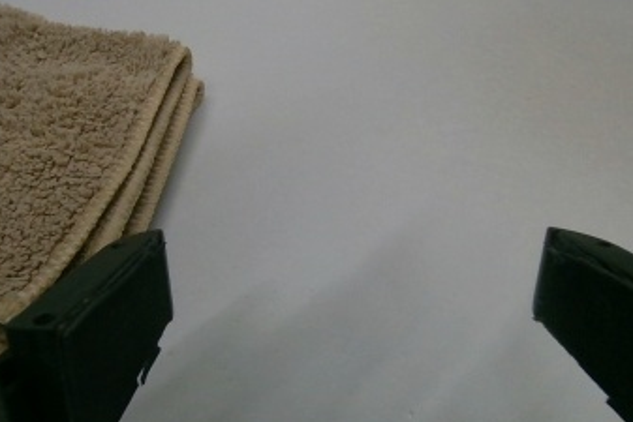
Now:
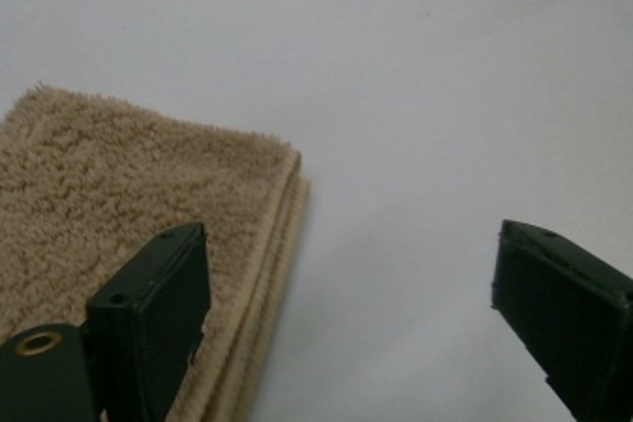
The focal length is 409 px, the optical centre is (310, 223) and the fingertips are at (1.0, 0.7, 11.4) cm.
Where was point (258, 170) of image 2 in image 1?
[146, 62]
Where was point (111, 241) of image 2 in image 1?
out of view
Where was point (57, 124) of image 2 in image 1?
out of view
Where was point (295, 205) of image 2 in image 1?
[185, 97]
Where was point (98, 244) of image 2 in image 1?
out of view
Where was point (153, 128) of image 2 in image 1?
[36, 30]
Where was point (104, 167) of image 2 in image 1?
out of view
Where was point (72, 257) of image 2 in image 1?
out of view
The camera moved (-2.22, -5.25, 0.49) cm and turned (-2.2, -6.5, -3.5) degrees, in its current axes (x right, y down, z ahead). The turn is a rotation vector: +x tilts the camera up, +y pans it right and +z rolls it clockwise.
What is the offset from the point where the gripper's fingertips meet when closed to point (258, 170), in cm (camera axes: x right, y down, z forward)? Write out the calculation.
Match in image 1: (146, 62)
Lens distortion: small
Corrected for the turn = (146, 62) rotated by (2.2, 6.5, 3.5) degrees = (206, 42)
Shift in y = 42 − 170 = -128 px
Pixels from centre = 42 − 223 = -181 px
Depth = (focal length × move down − pixels from centre × move ahead) / shift = (409 × (-5.25) − (-181) × 0.49) / (-128) = (-2147.25 − (-88.69)) / (-128) = -2058.56 / (-128) = 16.1 cm
Right of the camera = (x − centre x) × depth / focal length = (258 − 310) × 16.1 / 409 = -2.0 cm
Down from the camera = (y − centre y) × depth / focal length = (170 − 223) × 16.1 / 409 = -2.1 cm
From the fingertips = (right, down, depth) − fingertips = (-2.0, -2.1, 16.1) − (1.0, 0.7, 11.4) = (-3.0, -2.8, 4.7) cm
Would closing now pinch that exact spot? no
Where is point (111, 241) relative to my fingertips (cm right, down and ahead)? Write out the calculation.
Match in image 1: out of view, so can't triangulate
Depth ≈ 14.4 cm
Right of the camera = (x − centre x) × depth / focal length = (111 − 310) × 14.4 / 409 = -7.0 cm
Down from the camera = (y − centre y) × depth / focal length = (241 − 223) × 14.4 / 409 = 0.6 cm
From the fingertips = (right, down, depth) − fingertips = (-7.0, 0.6, 14.4) − (1.0, 0.7, 11.4) = (-8.0, -0.1, 3.0) cm
Would closing now pinch that exact spot? no
